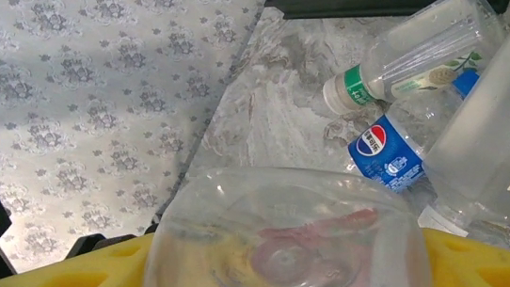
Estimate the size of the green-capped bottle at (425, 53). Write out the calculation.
True size ≈ 16.4 cm
Edge pixels: (332, 110), (494, 13)
Apparent size = √((494 − 332)² + (110 − 13)²) = 189 px
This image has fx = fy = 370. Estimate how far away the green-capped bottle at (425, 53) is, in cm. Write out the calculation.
Depth = focal length × true size ÷ apparent size = 370 × 16.4 ÷ 189 = 32.1 cm
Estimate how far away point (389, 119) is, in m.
0.286
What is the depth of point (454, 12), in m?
0.275
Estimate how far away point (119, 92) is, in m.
0.623
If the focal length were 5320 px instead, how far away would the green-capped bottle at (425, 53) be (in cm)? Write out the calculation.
Depth = focal length × true size ÷ apparent size = 5320 × 16.4 ÷ 189 = 461.6 cm
